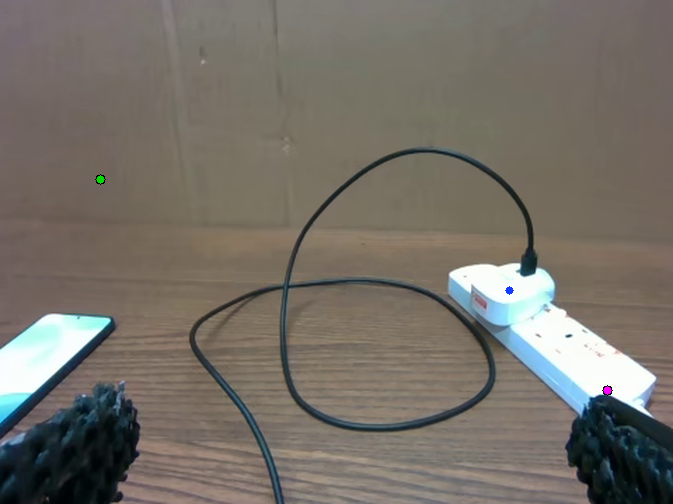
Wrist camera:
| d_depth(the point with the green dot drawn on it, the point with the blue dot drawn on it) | 301 mm. |
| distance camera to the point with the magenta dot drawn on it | 305 mm. |
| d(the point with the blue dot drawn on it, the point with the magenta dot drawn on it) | 106 mm. |
